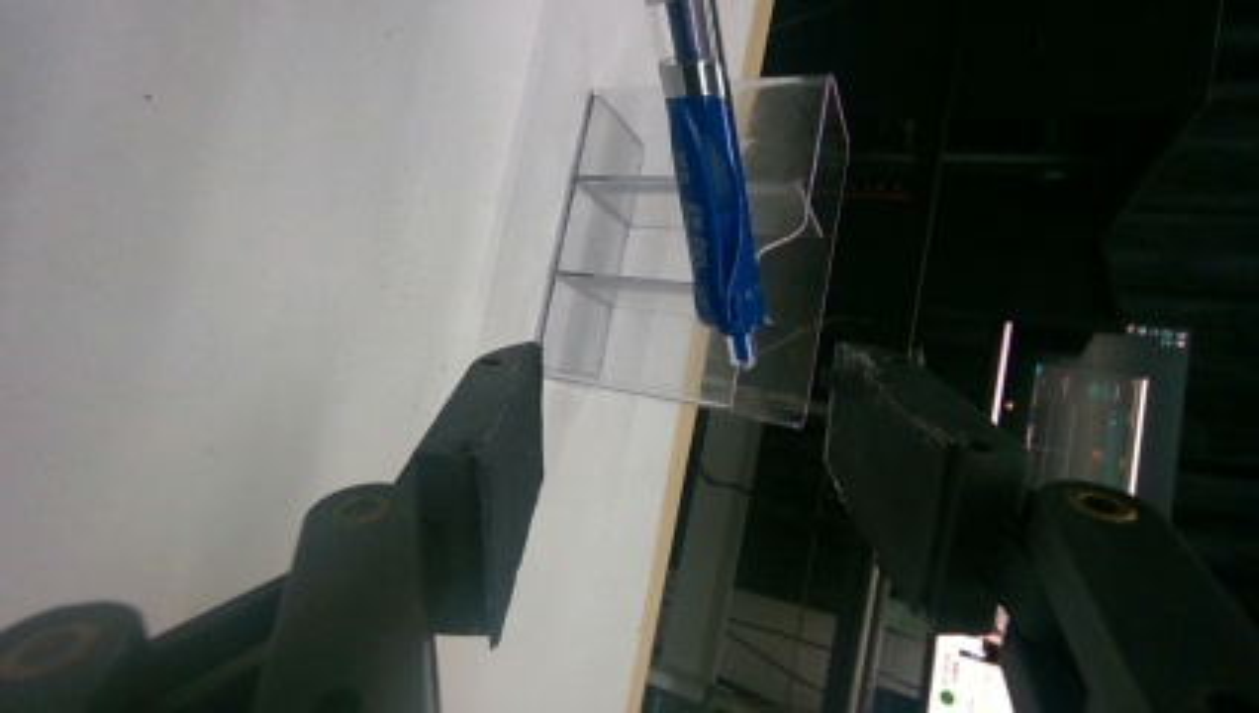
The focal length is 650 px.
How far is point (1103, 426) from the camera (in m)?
1.937
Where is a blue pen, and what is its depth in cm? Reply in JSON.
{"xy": [705, 158], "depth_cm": 11.1}
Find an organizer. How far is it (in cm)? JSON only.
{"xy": [628, 343], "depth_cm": 24.6}
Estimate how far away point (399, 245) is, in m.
0.191
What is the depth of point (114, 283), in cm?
12.7
